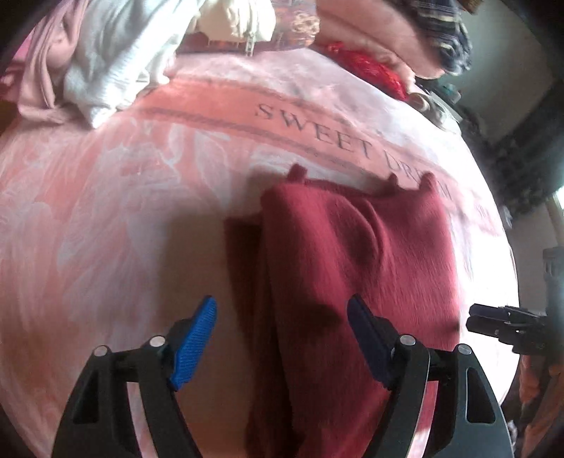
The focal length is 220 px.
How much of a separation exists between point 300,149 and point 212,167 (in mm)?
113

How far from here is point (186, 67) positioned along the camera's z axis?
0.923 ft

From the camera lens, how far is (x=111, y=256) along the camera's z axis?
0.152 m

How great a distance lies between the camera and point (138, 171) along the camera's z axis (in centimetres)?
18.9

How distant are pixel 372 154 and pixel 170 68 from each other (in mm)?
401

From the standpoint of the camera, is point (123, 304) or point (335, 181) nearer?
point (123, 304)

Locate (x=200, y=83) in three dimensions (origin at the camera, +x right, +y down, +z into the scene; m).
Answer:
(-0.131, -0.254, 0.267)

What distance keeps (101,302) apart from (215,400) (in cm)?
12.7

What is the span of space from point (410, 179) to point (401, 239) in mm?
210

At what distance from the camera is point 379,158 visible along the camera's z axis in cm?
30.6

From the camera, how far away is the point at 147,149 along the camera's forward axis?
201mm

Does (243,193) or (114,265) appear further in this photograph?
(243,193)

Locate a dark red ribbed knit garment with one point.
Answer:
[356,268]

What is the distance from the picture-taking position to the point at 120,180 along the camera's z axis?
0.180 m

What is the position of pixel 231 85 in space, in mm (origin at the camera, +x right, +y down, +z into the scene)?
(-80, -248, 279)

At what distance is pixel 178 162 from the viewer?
0.672ft

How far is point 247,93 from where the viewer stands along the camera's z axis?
0.915 ft

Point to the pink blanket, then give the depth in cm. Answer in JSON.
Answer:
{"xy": [141, 183], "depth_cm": 18.5}

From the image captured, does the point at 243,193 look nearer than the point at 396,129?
Yes
